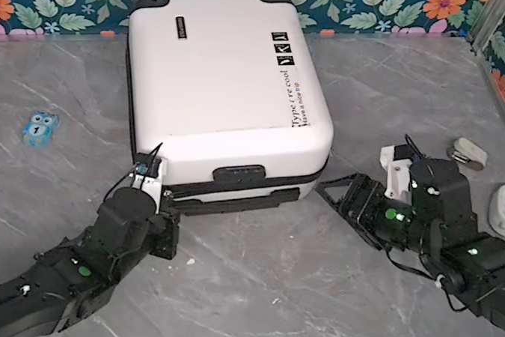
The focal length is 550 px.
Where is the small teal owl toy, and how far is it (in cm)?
(40, 129), 104.9 cm
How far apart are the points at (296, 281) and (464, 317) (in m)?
0.262
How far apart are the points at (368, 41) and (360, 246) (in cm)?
49.0
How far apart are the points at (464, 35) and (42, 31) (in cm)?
95.9
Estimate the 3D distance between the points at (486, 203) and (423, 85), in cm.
28.0
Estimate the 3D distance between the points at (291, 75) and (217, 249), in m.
0.316
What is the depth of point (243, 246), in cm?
92.2
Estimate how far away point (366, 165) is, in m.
1.016
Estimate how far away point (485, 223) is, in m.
0.941
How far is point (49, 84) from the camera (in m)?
1.141
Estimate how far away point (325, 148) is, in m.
0.839
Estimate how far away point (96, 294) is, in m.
0.630
